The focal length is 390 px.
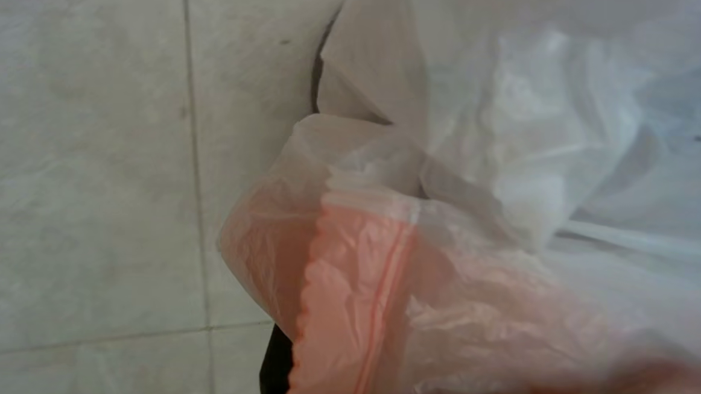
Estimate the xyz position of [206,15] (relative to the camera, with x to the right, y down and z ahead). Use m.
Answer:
(-0.114, -0.144, 0.308)

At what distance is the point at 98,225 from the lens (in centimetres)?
31.2

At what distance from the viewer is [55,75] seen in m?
0.29

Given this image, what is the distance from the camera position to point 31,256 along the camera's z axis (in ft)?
1.00

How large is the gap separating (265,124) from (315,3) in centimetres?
10.8

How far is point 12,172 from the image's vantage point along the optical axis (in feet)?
0.95

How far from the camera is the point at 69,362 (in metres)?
0.33

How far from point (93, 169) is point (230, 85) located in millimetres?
128

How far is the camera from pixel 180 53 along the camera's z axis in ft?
1.01

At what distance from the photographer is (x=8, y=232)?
11.69 inches

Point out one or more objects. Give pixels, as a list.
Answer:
- pink-orange band (349, 294)

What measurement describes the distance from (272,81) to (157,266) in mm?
186

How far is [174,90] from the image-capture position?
1.021ft

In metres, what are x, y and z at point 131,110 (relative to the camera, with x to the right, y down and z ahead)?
(-0.174, -0.069, 0.305)

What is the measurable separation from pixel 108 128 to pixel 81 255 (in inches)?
4.24
